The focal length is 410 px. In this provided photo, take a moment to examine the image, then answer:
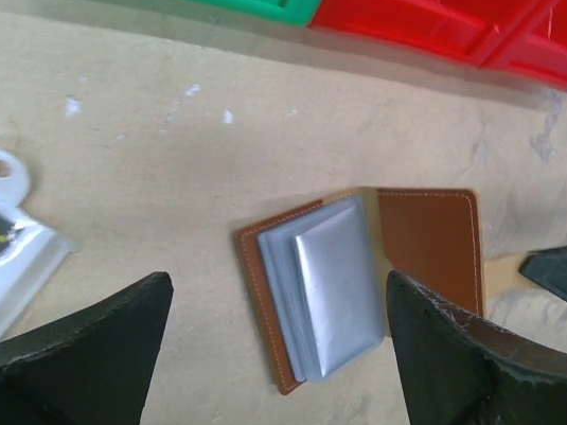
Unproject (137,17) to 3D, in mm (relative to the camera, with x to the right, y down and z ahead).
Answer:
(-67, -90, 190)

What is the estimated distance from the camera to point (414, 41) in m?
0.220

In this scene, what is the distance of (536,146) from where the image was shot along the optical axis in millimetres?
329

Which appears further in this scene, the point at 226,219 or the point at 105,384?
the point at 226,219

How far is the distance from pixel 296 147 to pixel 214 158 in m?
0.048

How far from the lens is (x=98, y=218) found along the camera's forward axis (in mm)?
194

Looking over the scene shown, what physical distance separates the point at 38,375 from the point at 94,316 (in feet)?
0.090

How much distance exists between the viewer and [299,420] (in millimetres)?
259

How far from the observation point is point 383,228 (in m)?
0.249

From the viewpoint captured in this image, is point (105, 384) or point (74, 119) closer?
point (105, 384)

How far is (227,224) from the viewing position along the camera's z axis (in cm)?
22.2

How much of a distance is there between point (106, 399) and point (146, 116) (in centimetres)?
13.7

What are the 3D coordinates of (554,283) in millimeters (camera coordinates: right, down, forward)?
(151, 39, 221)

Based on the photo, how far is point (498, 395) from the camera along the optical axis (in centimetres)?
6.6

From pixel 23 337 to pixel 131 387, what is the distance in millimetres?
34

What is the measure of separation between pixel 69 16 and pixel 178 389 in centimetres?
18.7

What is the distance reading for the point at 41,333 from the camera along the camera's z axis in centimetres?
8.9

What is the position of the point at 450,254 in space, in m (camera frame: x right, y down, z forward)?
(0.088, 0.022, 0.213)

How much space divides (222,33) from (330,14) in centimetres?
5.6

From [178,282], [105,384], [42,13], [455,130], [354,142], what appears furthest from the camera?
[455,130]

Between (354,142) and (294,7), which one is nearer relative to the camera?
(294,7)

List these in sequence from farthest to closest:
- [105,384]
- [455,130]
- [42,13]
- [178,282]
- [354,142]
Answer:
1. [455,130]
2. [354,142]
3. [178,282]
4. [42,13]
5. [105,384]

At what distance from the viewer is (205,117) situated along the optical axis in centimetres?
21.0
